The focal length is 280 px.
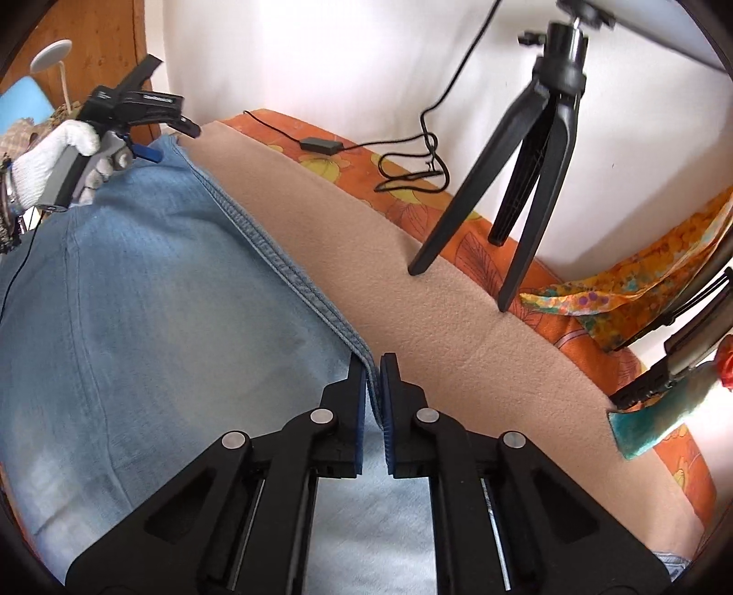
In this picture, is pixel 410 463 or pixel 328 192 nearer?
pixel 410 463

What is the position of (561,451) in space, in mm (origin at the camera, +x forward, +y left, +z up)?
(140, -135, -113)

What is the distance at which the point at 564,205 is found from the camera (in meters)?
0.204

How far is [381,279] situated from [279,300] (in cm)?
7.6

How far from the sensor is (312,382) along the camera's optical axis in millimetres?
158

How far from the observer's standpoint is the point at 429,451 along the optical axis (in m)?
0.068

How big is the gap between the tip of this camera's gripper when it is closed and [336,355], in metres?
0.045

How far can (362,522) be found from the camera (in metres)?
0.112

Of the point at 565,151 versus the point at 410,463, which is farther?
the point at 565,151

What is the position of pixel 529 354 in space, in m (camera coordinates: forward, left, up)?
(0.185, -0.121, -0.049)

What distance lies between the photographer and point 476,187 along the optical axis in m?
0.157

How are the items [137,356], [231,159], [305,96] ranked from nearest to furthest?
[137,356], [231,159], [305,96]

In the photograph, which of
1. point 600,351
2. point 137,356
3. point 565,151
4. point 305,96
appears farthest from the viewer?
point 305,96

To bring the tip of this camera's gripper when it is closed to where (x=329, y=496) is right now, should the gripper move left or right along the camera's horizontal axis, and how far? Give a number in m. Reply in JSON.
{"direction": "left", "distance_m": 0.022}

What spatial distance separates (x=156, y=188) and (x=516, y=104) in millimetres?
363

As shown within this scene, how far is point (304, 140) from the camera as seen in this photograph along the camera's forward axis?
0.325 metres

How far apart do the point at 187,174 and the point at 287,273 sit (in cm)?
24.1

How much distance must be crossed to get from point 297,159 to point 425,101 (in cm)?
16.6

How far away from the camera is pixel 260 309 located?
7.21 inches

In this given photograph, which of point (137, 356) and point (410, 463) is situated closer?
point (410, 463)

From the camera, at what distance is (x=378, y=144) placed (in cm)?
32.4

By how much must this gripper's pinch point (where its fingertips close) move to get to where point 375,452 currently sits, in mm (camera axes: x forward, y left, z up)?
(7, -2, -52)

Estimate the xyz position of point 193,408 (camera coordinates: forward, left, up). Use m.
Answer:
(0.136, 0.107, -0.072)

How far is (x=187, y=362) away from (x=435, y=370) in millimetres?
162

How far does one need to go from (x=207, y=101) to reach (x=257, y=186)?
702 millimetres

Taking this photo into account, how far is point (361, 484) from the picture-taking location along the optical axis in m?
0.125

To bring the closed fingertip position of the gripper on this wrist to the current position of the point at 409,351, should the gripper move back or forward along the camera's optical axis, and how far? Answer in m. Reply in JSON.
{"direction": "forward", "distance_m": 0.049}
